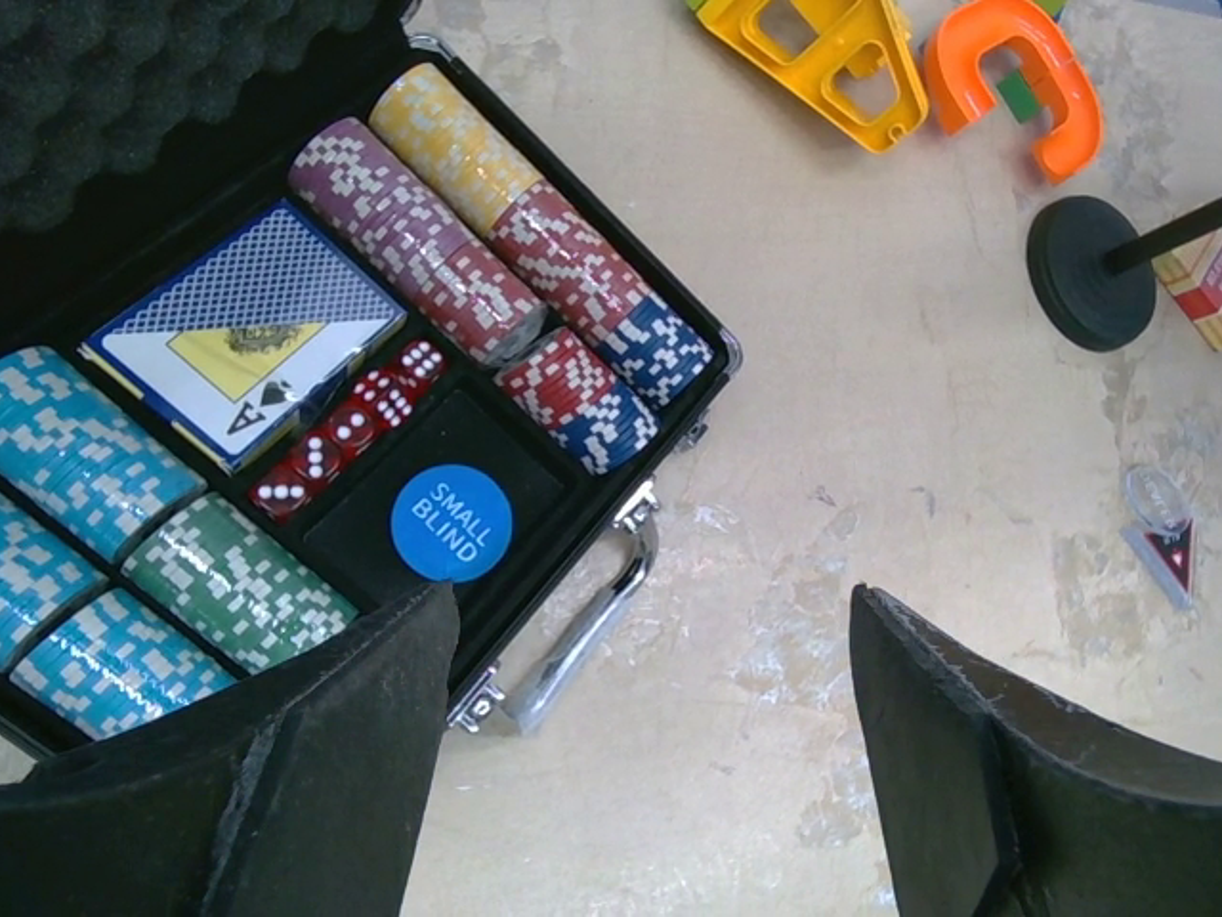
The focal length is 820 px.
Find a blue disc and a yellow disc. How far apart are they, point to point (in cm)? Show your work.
Blue disc: at (449, 511), depth ≈ 34.5 cm
Yellow disc: at (428, 123), depth ≈ 33.9 cm
Offset across the image ≈ 16.1 cm
Depth offset = 34.5 - 33.9 = 0.6 cm
Total distance = √(offset across the image² + depth offset²) = √(16.1² + 0.6²) = 16.1 cm
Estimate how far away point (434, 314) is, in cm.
33.6
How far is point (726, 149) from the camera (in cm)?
45.8
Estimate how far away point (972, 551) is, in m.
0.479
